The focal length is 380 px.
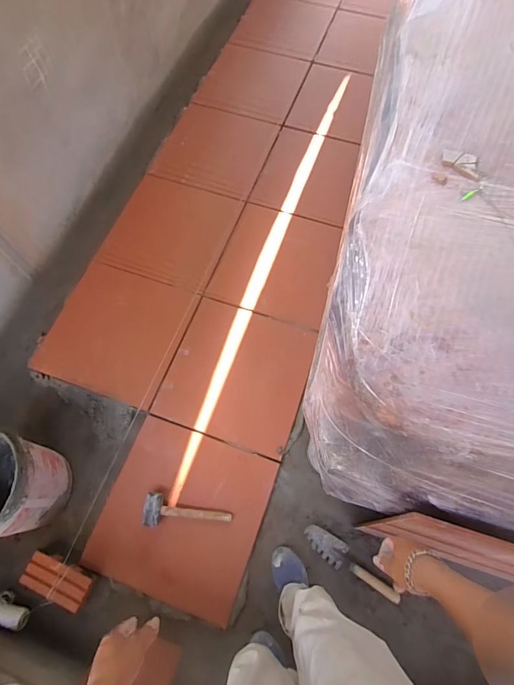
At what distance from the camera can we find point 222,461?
4.374 ft

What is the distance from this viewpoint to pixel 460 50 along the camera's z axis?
102.8 centimetres

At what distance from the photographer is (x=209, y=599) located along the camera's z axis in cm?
117.7

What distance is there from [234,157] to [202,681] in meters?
2.020

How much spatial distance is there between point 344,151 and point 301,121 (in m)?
0.328

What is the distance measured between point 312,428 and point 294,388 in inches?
15.88

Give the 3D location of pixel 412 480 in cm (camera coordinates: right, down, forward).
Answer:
(33.8, 30.0, 82.3)

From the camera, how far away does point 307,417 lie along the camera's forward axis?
1052mm

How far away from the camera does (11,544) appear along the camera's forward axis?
1259 mm

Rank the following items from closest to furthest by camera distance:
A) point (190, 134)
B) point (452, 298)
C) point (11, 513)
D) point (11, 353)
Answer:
point (452, 298) → point (11, 513) → point (11, 353) → point (190, 134)

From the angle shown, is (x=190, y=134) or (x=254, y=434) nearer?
(x=254, y=434)

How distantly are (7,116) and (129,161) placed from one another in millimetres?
682

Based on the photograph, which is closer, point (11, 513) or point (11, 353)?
point (11, 513)

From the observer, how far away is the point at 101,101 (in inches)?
61.32

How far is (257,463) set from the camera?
1.324 metres

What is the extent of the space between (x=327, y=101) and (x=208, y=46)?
774 mm

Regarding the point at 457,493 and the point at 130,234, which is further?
the point at 130,234

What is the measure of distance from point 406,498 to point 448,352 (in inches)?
15.93

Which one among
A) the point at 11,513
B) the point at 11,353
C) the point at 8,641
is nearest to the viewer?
the point at 11,513

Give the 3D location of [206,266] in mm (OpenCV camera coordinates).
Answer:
(-210, -319, 1586)

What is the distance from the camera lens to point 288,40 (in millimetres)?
2238

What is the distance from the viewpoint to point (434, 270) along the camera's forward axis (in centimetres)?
74.7

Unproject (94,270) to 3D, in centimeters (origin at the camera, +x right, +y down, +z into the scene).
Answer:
(-66.5, -29.6, 155.3)
